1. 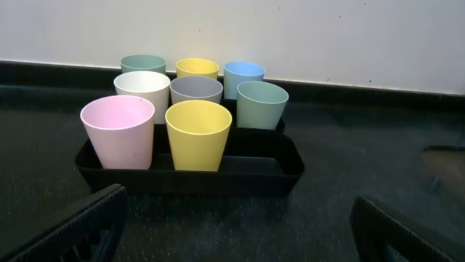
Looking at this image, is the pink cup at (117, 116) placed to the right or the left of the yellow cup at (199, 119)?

left

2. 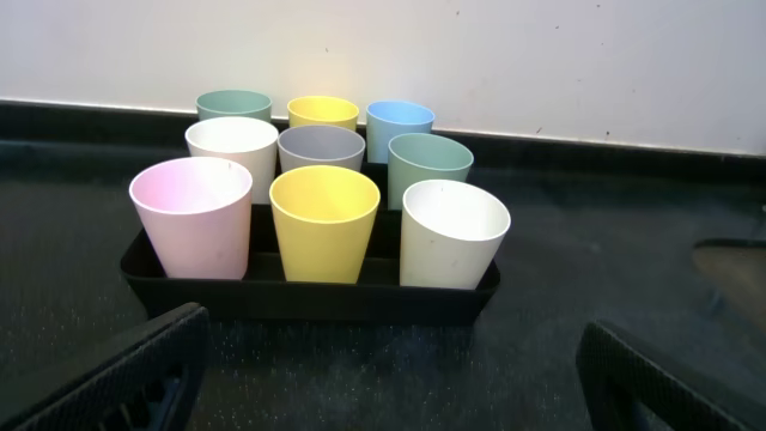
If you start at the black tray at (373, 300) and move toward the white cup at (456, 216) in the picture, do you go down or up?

up

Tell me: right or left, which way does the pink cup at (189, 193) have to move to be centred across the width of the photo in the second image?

right

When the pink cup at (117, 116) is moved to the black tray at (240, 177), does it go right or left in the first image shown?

right

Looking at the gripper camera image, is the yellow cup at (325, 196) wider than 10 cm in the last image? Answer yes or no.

no

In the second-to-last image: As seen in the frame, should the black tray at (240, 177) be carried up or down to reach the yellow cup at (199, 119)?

up

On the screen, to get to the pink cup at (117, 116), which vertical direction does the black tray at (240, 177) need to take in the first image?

up

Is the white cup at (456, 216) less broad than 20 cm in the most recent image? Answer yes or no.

yes

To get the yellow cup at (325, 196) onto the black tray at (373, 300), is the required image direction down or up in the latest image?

down

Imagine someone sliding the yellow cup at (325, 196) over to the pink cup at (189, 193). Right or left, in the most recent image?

left

